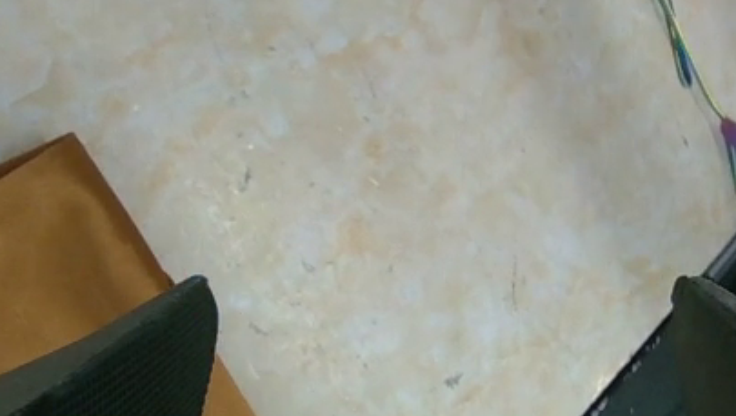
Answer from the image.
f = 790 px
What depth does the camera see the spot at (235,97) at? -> 377 mm.
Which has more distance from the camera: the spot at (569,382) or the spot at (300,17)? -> The spot at (569,382).
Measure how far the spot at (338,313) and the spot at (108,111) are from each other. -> The distance is about 142 mm.
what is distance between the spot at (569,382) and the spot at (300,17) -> Best guess: 265 mm.
